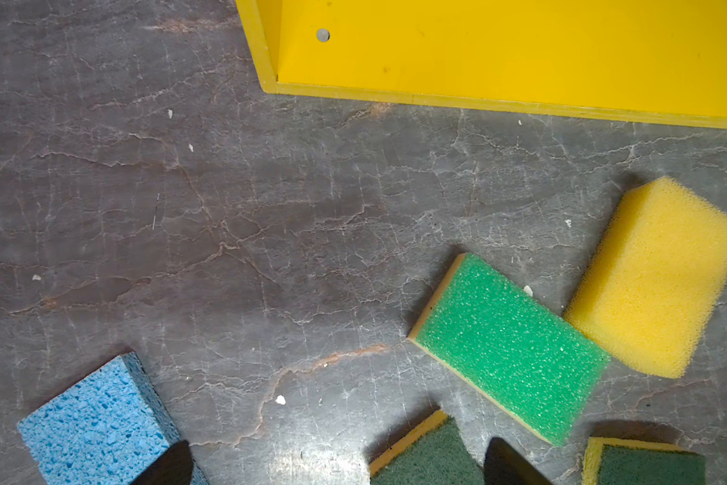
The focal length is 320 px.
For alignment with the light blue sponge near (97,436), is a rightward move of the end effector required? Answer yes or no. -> No
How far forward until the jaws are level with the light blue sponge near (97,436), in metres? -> 0.074
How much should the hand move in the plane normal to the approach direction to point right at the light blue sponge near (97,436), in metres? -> 0.152 to the left, then 0.086 down
